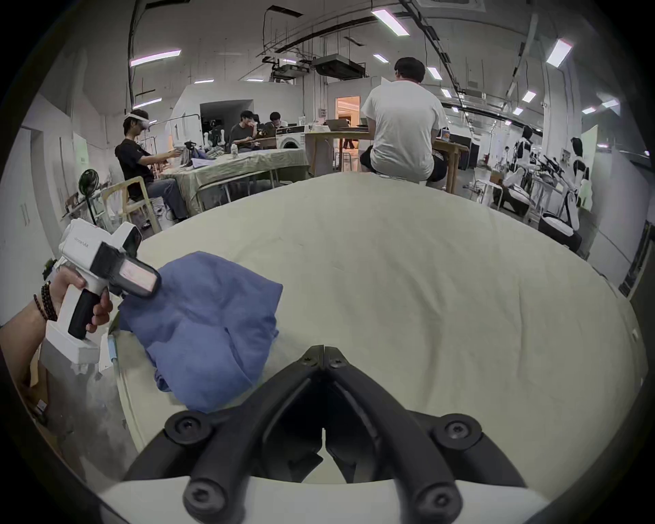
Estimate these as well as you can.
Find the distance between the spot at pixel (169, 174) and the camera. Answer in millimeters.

roughly 1289 mm

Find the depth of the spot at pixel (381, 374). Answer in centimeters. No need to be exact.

roughly 17 cm

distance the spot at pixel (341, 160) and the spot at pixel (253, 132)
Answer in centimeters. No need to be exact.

roughly 167 cm

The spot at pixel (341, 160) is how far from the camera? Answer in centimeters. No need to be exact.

roughly 249 cm

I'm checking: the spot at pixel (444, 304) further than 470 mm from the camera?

nope

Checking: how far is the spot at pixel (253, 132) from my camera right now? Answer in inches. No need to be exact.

roughly 105 in

